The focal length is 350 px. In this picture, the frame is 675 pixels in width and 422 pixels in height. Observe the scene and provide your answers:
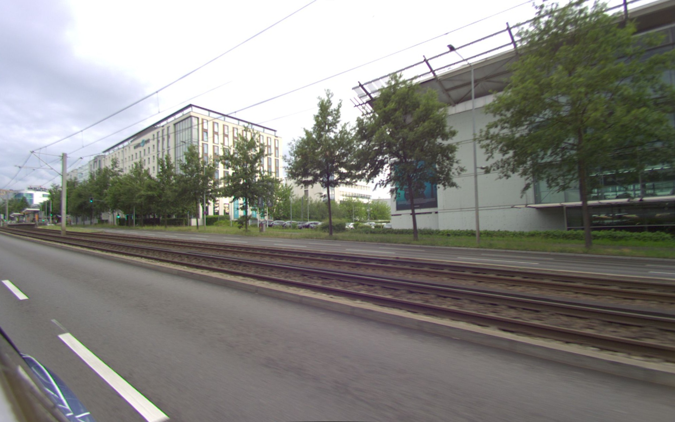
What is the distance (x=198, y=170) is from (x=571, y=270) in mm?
44699

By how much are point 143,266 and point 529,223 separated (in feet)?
110

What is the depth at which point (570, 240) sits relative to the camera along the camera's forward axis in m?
23.3

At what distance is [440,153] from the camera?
80.9 feet

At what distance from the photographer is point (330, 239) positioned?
95.1 ft

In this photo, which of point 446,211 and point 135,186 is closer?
point 446,211

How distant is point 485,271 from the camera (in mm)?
9793

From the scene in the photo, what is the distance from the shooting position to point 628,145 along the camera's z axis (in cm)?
1796

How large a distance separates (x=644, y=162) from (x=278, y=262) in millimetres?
17098

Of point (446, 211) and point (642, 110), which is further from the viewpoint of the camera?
point (446, 211)

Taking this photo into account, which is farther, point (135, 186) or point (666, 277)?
point (135, 186)

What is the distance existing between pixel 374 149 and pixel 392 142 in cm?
147

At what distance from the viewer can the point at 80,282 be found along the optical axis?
8129 mm

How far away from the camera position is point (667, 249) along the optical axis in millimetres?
16720

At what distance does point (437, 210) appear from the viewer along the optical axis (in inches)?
1624

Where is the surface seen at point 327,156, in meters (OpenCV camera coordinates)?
(-0.35, -4.12, 27.89)

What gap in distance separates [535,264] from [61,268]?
15223 millimetres

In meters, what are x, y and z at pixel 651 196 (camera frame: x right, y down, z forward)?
(24.22, -1.02, 26.59)

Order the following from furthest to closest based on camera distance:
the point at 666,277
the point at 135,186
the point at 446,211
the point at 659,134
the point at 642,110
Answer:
the point at 135,186, the point at 446,211, the point at 659,134, the point at 642,110, the point at 666,277

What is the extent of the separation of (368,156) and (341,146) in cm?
367

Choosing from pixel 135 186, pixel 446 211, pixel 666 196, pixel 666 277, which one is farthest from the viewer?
pixel 135 186

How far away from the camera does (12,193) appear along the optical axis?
234 feet

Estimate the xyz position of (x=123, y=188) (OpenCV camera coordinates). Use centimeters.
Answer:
(-3791, -381, 6364)
